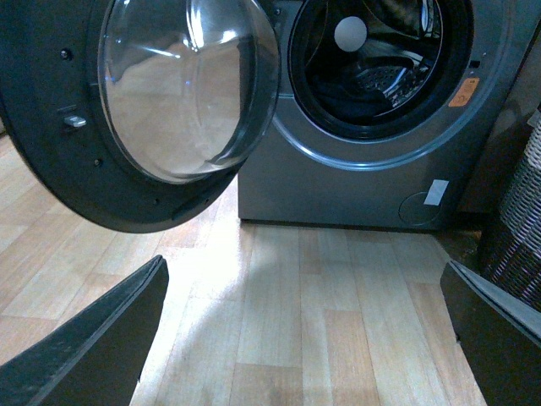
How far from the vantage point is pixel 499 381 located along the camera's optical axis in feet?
0.26

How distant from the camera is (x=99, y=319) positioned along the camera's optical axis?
0.07 metres

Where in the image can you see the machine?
(338, 194)

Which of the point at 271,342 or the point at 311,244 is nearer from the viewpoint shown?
the point at 271,342

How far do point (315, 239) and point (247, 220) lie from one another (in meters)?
0.21

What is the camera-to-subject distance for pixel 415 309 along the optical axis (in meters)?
0.77

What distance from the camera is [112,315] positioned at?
7.4cm

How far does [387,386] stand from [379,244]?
41.3cm

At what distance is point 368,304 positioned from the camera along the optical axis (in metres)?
0.77

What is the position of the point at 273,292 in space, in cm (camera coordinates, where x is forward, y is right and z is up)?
(78.5, 0.8, -19.6)

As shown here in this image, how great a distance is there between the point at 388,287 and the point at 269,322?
12.28 inches

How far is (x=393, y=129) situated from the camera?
2.666 feet

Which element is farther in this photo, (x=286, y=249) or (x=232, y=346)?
(x=286, y=249)

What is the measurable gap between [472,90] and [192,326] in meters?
0.78

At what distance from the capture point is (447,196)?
903 mm

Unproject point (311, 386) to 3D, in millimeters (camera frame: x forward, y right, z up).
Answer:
(603, 74, -322)

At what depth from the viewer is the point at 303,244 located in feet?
3.05

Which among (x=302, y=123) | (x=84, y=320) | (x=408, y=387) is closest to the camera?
(x=84, y=320)
